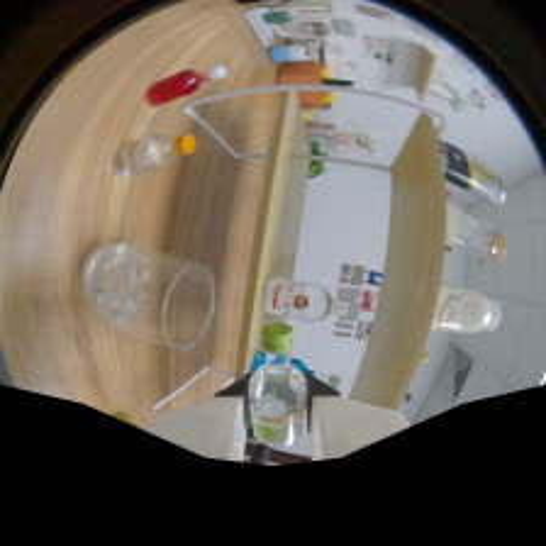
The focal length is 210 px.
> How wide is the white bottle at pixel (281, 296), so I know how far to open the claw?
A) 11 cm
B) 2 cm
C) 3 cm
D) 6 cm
C
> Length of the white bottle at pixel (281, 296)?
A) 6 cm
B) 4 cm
A
